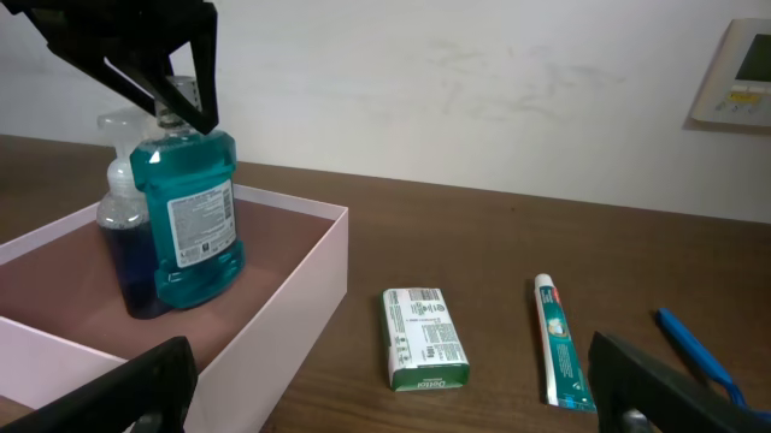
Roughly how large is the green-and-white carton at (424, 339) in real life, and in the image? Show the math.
Real size ≈ 8.7 cm
Opposite edges: (418, 287), (431, 389)
Apparent size = √((431 - 418)² + (389 - 287)²) = 103 px
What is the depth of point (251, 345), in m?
0.216
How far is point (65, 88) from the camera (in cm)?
65.0
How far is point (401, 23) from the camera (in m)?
0.531
